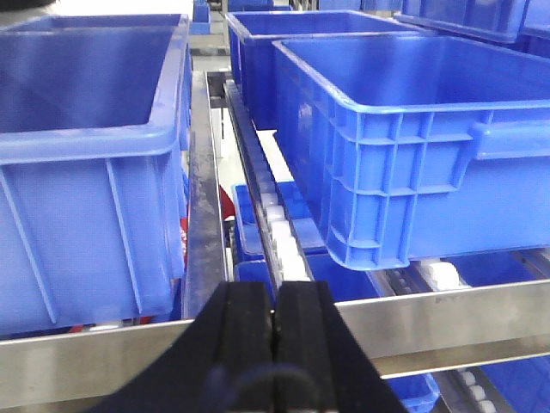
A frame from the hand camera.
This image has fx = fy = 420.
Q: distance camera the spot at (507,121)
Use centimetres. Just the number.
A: 35.0
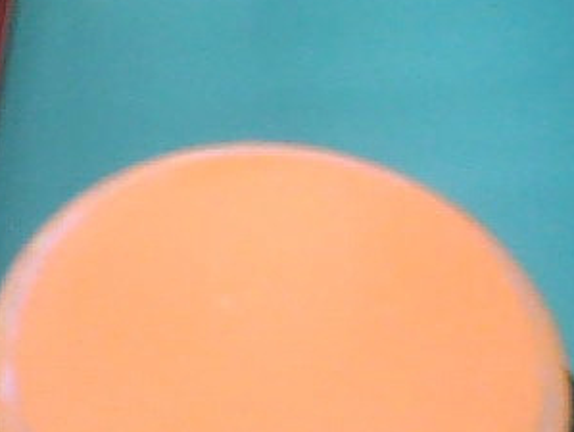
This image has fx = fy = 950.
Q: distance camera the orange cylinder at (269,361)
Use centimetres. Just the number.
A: 7.8
